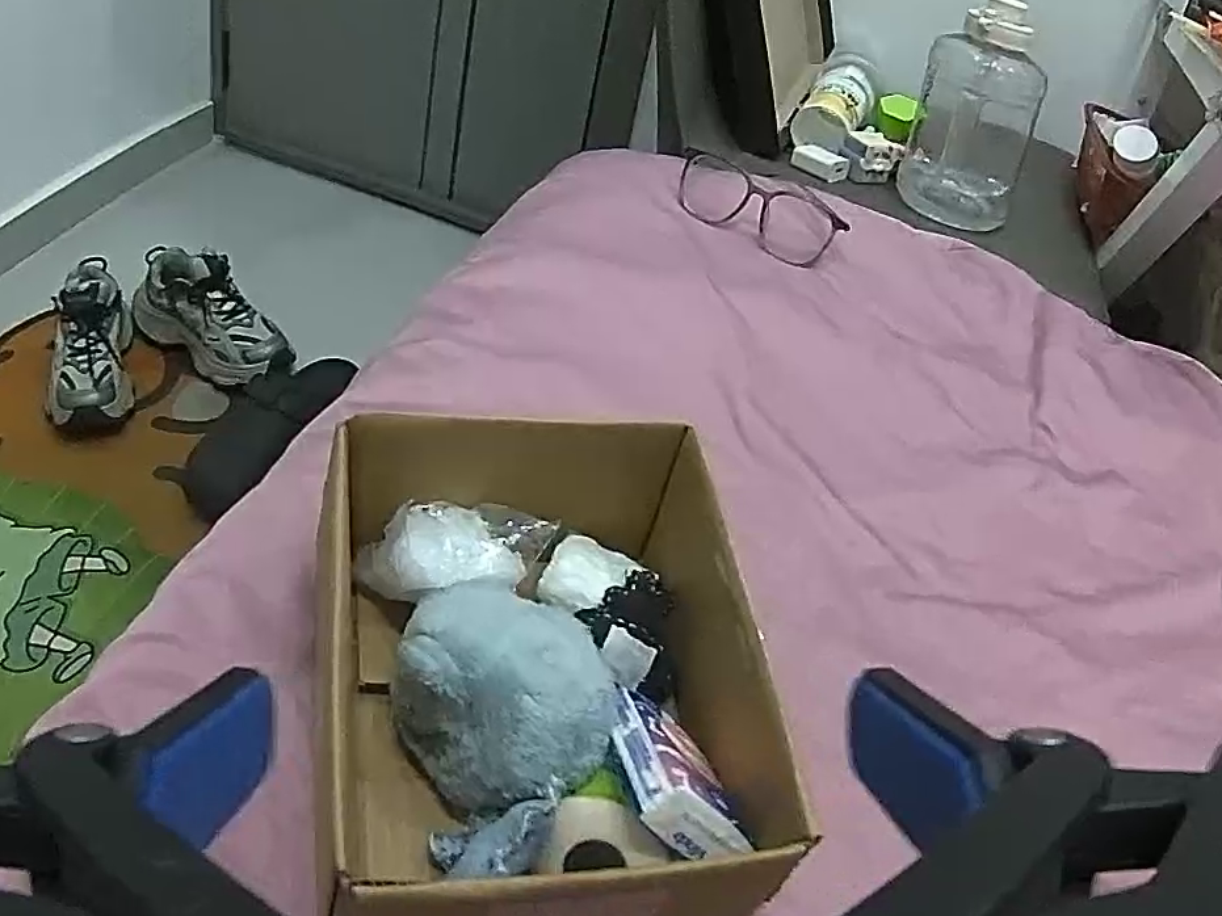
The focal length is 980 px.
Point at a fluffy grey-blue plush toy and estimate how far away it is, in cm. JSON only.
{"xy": [505, 694], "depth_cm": 34.2}
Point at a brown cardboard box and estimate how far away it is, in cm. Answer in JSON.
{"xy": [637, 487], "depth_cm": 44.5}
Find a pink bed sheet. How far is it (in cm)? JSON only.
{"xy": [979, 492], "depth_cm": 56.0}
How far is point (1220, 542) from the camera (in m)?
0.548
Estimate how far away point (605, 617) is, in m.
0.413
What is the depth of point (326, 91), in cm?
154.2
